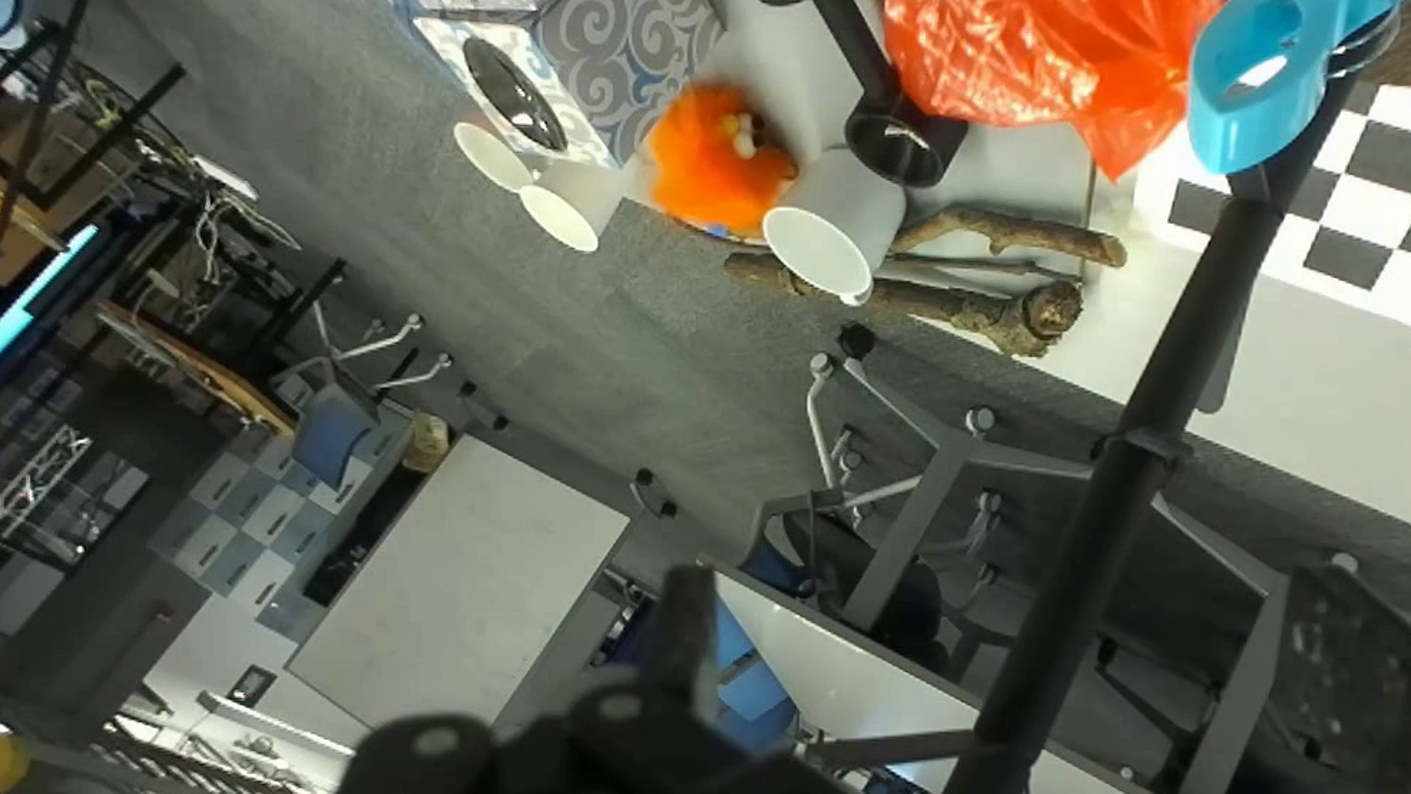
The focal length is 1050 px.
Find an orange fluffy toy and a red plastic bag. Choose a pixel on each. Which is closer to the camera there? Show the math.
Orange fluffy toy: at (721, 181), depth ≈ 77.2 cm
Red plastic bag: at (1039, 35), depth ≈ 54.0 cm
Comparison: 54.0 < 77.2
Answer: red plastic bag
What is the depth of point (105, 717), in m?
5.742
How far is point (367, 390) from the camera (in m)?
5.814
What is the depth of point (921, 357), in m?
2.689
